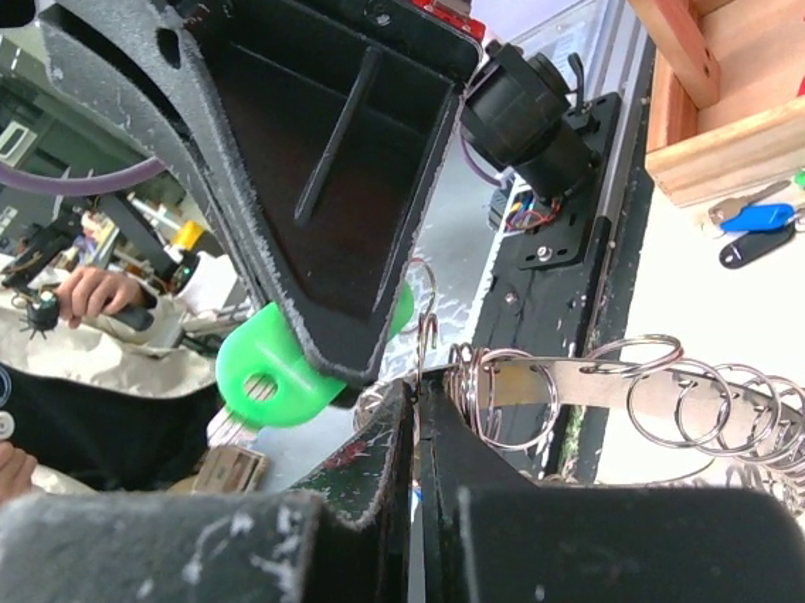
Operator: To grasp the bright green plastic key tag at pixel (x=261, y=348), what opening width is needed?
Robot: 2.1 cm.
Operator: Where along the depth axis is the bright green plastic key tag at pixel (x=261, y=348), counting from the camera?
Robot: 10.2 cm.
